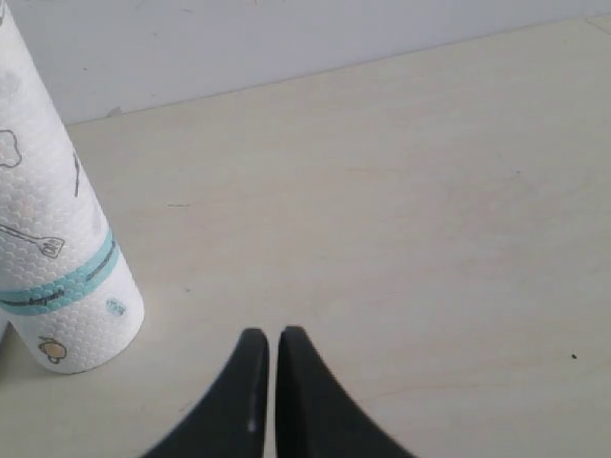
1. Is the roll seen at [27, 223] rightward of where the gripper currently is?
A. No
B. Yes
A
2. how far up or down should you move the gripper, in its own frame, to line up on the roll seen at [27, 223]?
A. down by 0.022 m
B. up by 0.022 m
A
